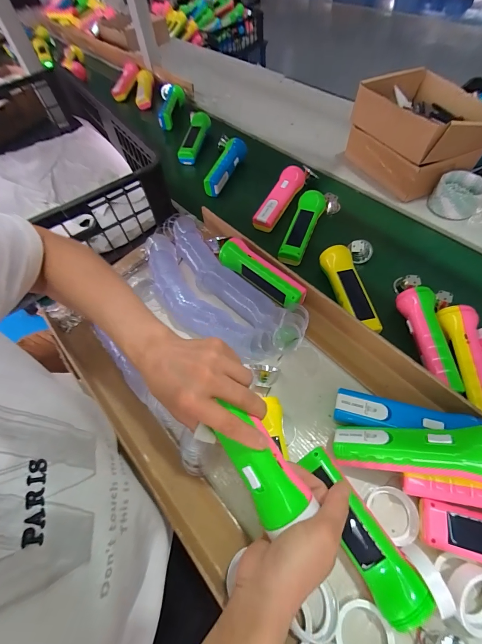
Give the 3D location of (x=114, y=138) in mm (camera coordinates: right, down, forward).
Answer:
(-300, -436, 698)

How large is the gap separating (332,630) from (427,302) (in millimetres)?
394

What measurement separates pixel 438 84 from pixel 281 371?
714mm

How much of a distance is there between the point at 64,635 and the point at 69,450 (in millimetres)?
111

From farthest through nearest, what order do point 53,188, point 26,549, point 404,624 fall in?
point 53,188
point 404,624
point 26,549

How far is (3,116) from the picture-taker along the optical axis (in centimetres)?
80.9

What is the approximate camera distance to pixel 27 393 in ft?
0.720

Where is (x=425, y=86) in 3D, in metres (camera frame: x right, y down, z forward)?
(0.400, -0.509, 0.636)

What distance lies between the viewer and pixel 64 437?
0.763 ft

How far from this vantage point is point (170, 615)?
37.1cm

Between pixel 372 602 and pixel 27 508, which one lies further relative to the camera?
pixel 372 602

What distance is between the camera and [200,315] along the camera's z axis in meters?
0.452

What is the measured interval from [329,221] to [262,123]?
438 millimetres

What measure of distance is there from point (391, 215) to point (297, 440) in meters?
0.489

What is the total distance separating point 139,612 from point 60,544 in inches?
7.30

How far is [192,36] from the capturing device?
155.8 centimetres

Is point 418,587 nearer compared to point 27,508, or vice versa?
point 27,508

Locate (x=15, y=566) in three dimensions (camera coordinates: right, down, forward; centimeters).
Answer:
(-13.1, 14.2, 17.1)

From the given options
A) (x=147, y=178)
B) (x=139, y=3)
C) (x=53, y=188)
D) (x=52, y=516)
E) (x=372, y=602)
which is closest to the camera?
(x=52, y=516)

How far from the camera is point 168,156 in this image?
897mm

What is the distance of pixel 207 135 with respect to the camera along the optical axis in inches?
30.87

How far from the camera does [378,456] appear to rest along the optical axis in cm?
31.6

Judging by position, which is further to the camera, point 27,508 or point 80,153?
point 80,153
